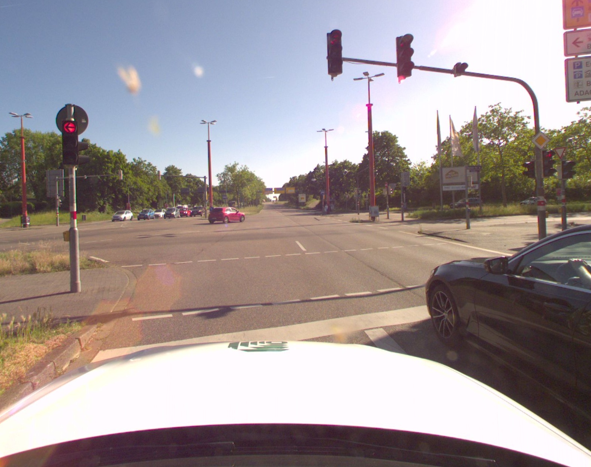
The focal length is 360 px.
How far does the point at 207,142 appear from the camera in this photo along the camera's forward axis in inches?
1826

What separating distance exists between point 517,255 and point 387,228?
18995mm

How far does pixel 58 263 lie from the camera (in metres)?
9.17

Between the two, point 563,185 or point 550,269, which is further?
point 563,185

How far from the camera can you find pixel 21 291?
6475 mm

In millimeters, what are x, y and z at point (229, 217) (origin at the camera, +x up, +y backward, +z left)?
(1434, -31748, 5967)

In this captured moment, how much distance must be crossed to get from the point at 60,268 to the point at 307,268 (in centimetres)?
637

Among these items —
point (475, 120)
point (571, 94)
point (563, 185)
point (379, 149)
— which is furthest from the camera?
point (563, 185)

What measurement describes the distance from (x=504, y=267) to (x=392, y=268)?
595 cm

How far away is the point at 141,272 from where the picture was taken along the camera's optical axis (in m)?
8.63

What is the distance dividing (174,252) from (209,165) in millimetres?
36692

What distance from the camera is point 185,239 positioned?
55.1ft

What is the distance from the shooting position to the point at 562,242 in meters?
3.02

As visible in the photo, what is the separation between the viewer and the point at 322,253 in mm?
11735

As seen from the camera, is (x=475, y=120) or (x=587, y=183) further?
(x=587, y=183)

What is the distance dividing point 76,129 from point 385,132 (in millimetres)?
66693

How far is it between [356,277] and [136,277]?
4825 millimetres

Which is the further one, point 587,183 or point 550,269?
point 587,183

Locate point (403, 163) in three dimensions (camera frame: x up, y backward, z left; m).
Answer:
(12.72, -68.56, -19.35)

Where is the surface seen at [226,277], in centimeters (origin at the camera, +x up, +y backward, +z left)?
(-97, -821, 161)

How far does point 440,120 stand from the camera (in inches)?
1408

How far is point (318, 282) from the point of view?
7.51 meters

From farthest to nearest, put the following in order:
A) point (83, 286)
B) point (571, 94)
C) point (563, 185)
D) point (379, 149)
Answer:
1. point (563, 185)
2. point (379, 149)
3. point (571, 94)
4. point (83, 286)
